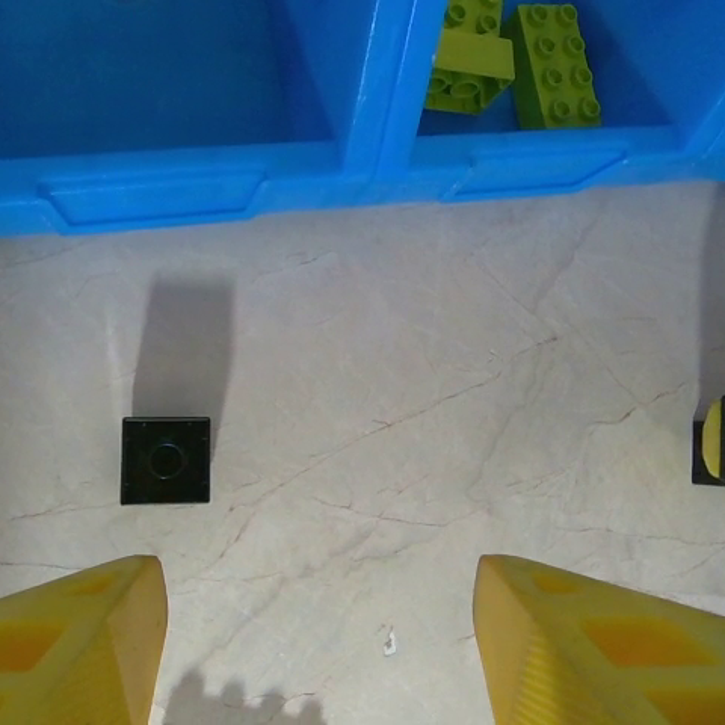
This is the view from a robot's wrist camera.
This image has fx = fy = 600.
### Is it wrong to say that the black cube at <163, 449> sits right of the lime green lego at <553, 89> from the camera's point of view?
Yes

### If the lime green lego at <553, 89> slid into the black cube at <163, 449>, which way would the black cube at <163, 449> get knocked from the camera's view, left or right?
Left

